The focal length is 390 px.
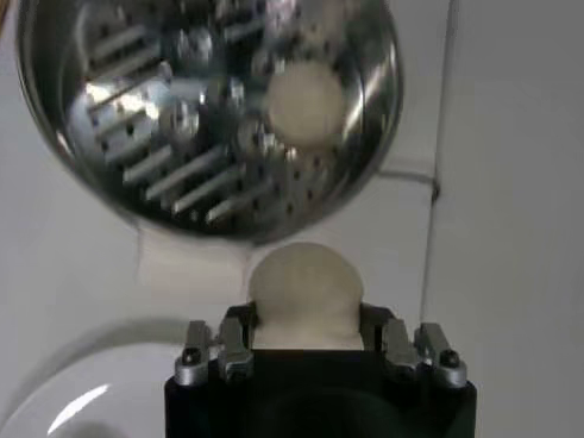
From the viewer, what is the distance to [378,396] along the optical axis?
0.138 metres

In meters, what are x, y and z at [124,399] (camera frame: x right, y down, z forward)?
(-0.191, 0.205, 0.437)

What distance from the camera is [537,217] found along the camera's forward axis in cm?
60.5

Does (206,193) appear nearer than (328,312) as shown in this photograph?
No

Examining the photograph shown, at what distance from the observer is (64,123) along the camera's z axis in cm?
32.1

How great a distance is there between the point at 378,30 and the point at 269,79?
4.31 inches

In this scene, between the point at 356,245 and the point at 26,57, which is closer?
the point at 26,57

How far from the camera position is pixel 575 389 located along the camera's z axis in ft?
1.915

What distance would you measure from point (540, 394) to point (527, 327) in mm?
97

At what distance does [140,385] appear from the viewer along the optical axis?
441 millimetres

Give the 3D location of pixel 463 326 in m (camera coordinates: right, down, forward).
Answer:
(0.243, 0.153, 0.553)

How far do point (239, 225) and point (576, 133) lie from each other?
0.614m

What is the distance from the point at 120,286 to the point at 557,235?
2.103ft

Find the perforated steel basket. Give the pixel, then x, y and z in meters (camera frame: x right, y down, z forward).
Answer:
(143, 108), at (-0.134, -0.099, 0.350)

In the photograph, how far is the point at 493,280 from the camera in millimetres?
571

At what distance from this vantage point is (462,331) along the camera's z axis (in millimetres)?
552

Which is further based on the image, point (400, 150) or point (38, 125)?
point (400, 150)

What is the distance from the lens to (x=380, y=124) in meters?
0.327
